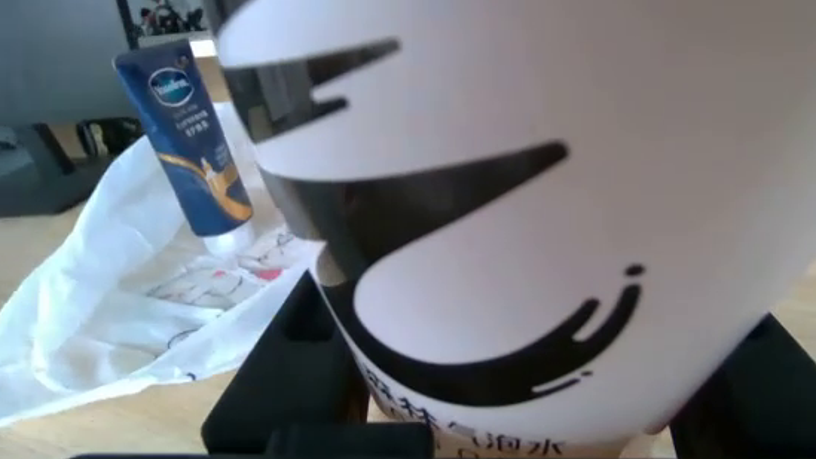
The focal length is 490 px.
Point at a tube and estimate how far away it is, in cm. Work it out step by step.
Position in the image: (190, 132)
Edge pixels: (149, 46), (229, 254)
Size in the image = √((229 - 149)² + (254 - 46)²) = 223 px
Real size ≈ 19.3 cm
Depth = focal length × real size / size in the image = 490 × 19.3 / 223 = 42.4 cm
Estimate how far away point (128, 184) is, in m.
0.448
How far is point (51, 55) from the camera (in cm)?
66.4
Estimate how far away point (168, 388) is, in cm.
31.5
